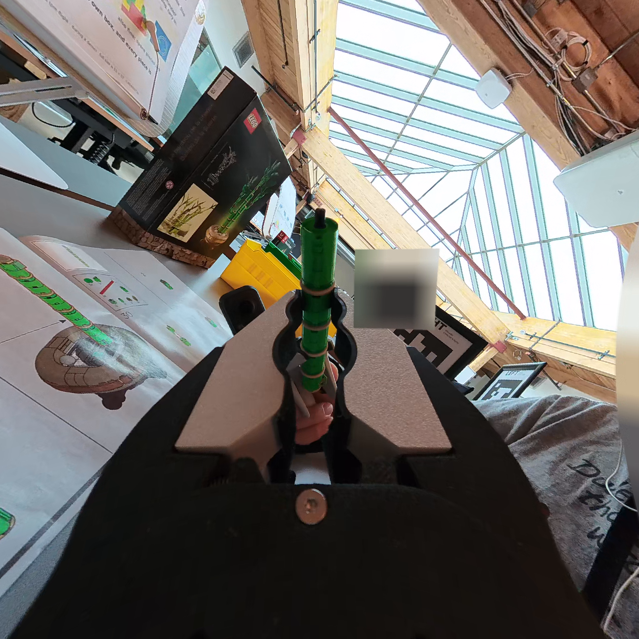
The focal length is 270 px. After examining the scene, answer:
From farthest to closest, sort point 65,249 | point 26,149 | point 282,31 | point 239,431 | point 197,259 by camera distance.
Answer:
1. point 282,31
2. point 197,259
3. point 26,149
4. point 65,249
5. point 239,431

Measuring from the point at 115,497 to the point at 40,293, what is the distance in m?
0.195

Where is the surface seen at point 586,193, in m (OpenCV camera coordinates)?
(1.892, -0.894, 1.897)

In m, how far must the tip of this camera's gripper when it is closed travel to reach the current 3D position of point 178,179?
0.335

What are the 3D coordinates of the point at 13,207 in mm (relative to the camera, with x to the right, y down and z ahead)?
(-275, -100, 241)

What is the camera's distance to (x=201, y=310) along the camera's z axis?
37.4 cm

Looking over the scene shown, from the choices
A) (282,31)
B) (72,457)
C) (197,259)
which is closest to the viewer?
(72,457)

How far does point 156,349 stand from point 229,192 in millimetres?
321

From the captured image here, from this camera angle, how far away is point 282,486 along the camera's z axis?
5.3cm

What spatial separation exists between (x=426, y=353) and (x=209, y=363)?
0.740 m

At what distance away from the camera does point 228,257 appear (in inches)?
34.30

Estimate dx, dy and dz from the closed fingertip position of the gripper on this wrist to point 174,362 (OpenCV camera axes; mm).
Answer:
(-128, 53, 86)

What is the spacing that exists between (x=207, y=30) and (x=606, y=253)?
276.31 inches

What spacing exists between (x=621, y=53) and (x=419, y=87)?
3418mm

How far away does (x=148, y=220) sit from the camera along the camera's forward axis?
0.372 meters

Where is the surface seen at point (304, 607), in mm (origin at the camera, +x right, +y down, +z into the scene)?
(-2, 42, 39)

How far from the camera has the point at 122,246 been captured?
0.344m

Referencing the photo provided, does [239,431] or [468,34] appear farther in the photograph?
[468,34]

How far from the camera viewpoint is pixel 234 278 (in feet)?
1.906

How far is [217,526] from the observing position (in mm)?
48

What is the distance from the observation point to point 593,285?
4634mm

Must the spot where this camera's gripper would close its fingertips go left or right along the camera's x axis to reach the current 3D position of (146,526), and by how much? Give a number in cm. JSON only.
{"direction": "left", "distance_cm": 3.0}

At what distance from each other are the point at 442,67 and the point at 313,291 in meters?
5.771

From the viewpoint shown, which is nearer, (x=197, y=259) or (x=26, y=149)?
(x=26, y=149)

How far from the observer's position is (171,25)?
329 millimetres

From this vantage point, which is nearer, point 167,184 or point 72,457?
point 72,457

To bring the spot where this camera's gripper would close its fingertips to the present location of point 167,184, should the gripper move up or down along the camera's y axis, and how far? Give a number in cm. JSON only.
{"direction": "up", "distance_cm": 17.0}
